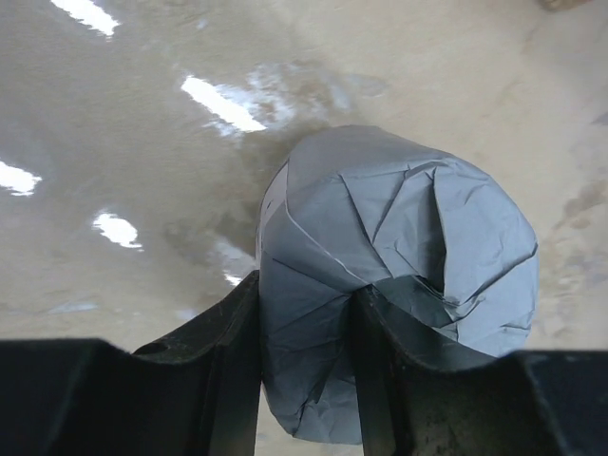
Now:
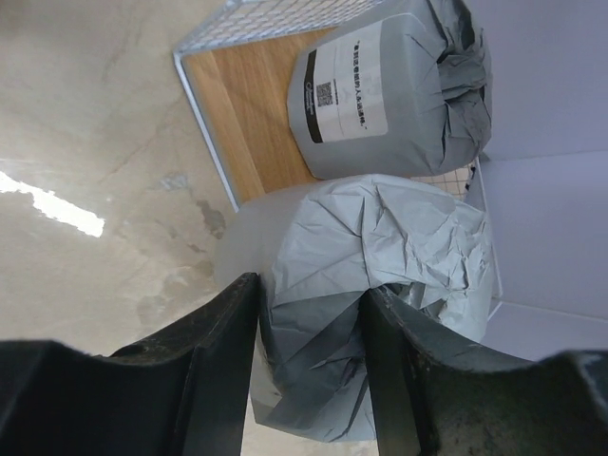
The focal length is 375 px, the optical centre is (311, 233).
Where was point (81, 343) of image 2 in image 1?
[537, 220]
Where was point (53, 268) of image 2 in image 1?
[540, 170]
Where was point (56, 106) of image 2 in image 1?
[571, 61]
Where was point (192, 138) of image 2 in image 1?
out of view
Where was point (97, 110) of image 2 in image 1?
[587, 64]
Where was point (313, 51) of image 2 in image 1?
out of view
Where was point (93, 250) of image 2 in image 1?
[558, 161]
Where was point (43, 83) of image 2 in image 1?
[570, 45]
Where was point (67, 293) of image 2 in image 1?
[541, 187]
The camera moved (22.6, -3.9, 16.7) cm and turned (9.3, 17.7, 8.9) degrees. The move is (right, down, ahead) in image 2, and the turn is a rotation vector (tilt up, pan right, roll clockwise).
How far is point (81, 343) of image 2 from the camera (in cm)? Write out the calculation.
In image 1: (537, 220)
Lens distortion: small
With the camera's turn undone = (537, 220) rotated by (-9.3, -17.7, -8.9) degrees = (401, 257)
Parallax in x = 401 - 81 = 320 px
Pixels from centre = 401 - 311 = 90 px
Depth = (focal length * move right - pixels from centre * move ahead) / parallax = (375 * 22.6 - 90 * 16.7) / 320 = (8475 - 1503) / 320 = 6972 / 320 = 21.8 cm
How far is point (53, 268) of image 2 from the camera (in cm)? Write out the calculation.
In image 1: (540, 170)
Lens distortion: small
With the camera's turn undone = (540, 170) rotated by (-9.3, -17.7, -8.9) degrees = (394, 214)
Parallax in x = 394 - 53 = 341 px
Pixels from centre = 394 - 311 = 83 px
Depth = (focal length * move right - pixels from centre * move ahead) / parallax = (375 * 22.6 - 83 * 16.7) / 341 = (8475 - 1386.1) / 341 = 7088.9 / 341 = 20.8 cm
